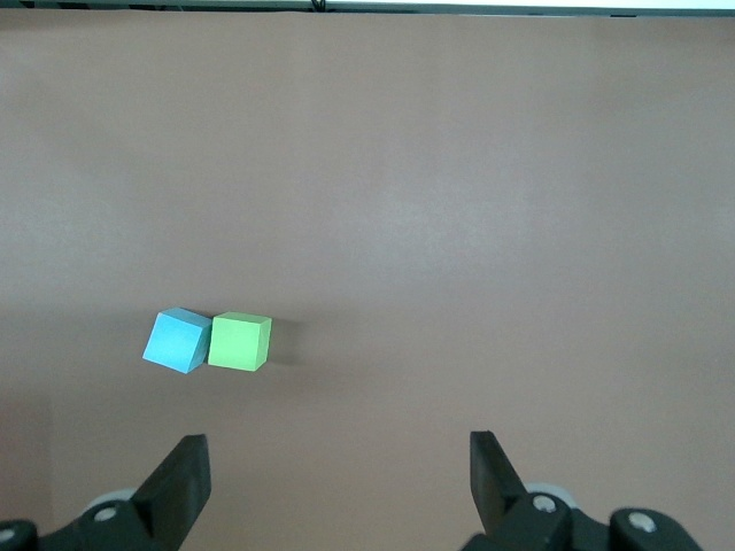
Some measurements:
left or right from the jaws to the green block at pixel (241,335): Left.
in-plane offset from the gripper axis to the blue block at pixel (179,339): Left by 22 cm, down by 6 cm.
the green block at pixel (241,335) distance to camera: 55 cm.
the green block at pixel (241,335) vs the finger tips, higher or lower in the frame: Higher.
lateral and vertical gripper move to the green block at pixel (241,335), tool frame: Left by 14 cm, down by 6 cm.
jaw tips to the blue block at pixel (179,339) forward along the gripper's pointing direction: 38 cm.
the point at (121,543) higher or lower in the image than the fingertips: Lower.
